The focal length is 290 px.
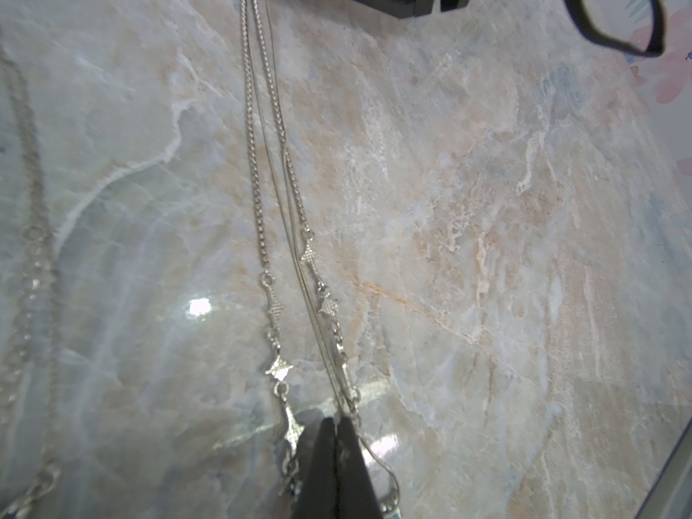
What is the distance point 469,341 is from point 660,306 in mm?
263

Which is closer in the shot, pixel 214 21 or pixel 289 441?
pixel 289 441

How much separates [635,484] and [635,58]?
2.184 ft

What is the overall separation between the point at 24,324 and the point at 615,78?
640mm

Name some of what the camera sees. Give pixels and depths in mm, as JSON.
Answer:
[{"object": "small star links", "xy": [274, 309], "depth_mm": 101}]

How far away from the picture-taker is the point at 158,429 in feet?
0.253

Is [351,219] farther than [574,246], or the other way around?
[574,246]

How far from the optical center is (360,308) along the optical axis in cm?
11.8

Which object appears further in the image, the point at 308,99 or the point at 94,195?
the point at 308,99

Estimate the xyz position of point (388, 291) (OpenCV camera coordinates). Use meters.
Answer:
(0.018, 0.013, 0.128)

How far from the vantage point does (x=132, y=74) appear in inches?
3.95

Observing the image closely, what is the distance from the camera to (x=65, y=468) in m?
0.066

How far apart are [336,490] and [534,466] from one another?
129mm

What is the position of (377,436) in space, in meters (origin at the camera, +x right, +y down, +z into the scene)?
(0.011, 0.061, 0.107)

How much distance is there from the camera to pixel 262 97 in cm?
12.4

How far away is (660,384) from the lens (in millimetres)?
231

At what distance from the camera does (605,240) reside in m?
0.256

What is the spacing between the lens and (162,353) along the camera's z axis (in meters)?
0.082
